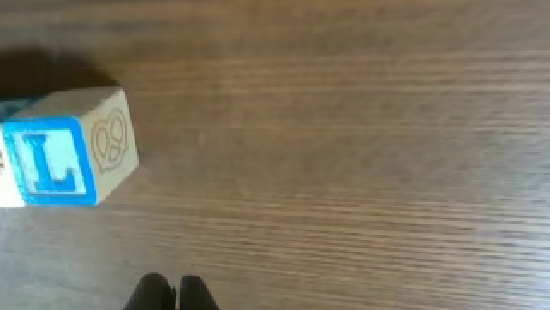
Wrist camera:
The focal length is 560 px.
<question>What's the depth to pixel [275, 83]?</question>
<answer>approximately 178 mm</answer>
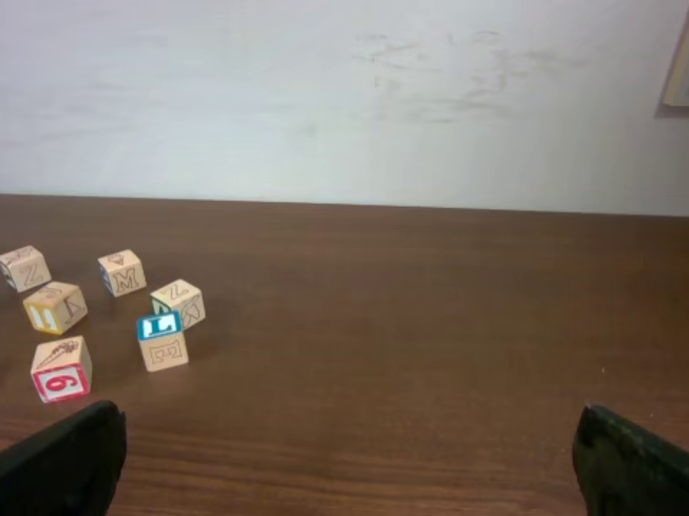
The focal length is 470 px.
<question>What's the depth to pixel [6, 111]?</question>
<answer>approximately 603 mm</answer>
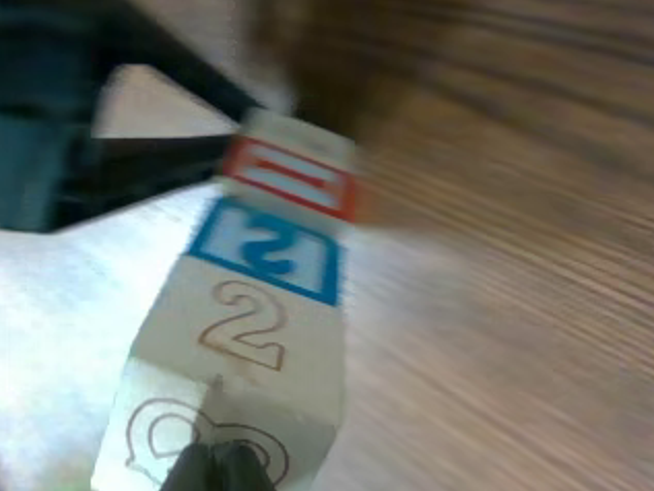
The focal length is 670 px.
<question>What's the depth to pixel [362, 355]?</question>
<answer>approximately 205 mm</answer>
